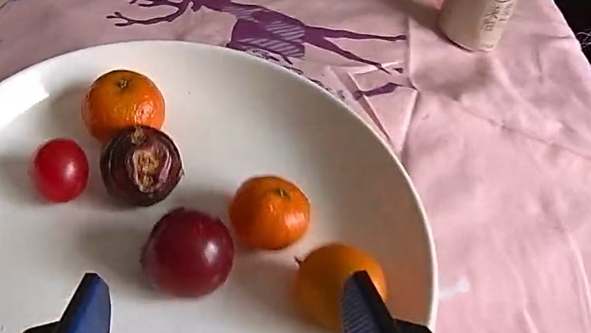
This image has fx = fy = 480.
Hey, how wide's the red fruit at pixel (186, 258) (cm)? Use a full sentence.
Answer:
To grasp the red fruit at pixel (186, 258), the gripper must open about 3.6 cm.
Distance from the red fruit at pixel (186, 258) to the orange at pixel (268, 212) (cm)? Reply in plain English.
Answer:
Straight-line distance, the orange at pixel (268, 212) to the red fruit at pixel (186, 258): 4.3 cm.
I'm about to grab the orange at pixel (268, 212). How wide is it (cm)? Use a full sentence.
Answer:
Side to side, the width of the orange at pixel (268, 212) is about 3.7 cm.
